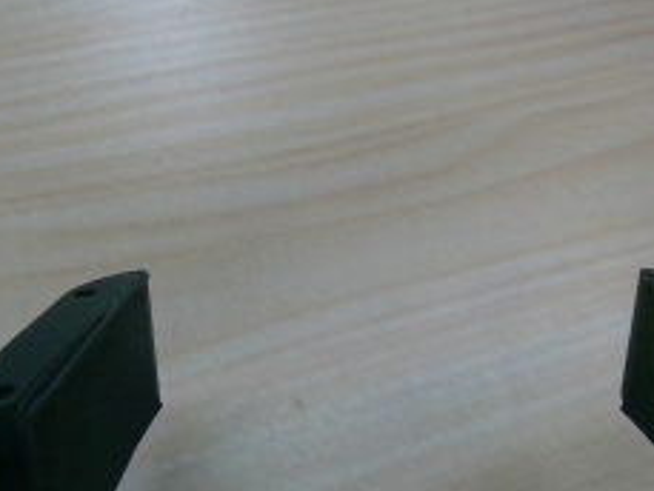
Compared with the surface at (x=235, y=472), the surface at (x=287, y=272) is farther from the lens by 2.3 centimetres.
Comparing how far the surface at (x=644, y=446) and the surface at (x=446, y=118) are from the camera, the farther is the surface at (x=446, y=118).
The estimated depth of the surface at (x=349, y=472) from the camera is 11.5 centimetres.
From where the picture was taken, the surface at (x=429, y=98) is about 16.8 centimetres away.
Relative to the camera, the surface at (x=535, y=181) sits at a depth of 15.6 centimetres.
